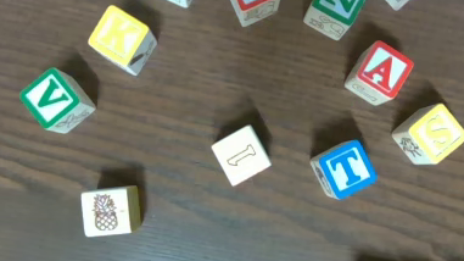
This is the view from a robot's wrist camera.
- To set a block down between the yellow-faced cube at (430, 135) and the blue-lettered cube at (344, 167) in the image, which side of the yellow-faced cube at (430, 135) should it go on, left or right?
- Left.
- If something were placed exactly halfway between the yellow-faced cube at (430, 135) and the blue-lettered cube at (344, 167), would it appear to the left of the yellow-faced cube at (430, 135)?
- Yes.
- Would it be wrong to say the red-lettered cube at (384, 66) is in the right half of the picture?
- No.
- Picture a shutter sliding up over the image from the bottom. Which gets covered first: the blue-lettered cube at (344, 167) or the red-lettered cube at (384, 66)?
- The blue-lettered cube.
